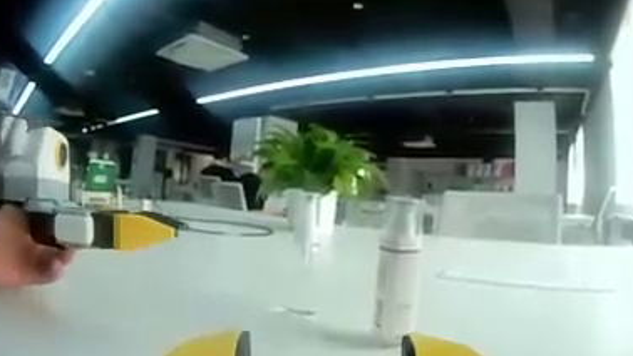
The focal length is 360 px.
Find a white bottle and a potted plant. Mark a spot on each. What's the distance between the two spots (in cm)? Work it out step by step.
White bottle: pixel (402, 219), depth ≈ 27.3 cm
Potted plant: pixel (317, 161), depth ≈ 95.4 cm
Difference in the image plane ≈ 12.5 cm
Depth difference = 95.4 - 27.3 = 68.1 cm
Straight-line distance = sqrt(difference in the image plane^2 + depth difference^2) = sqrt(12.5^2 + 68.1^2) = 69.2 cm
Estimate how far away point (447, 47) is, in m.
3.642
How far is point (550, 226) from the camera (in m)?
1.034
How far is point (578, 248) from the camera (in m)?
0.815
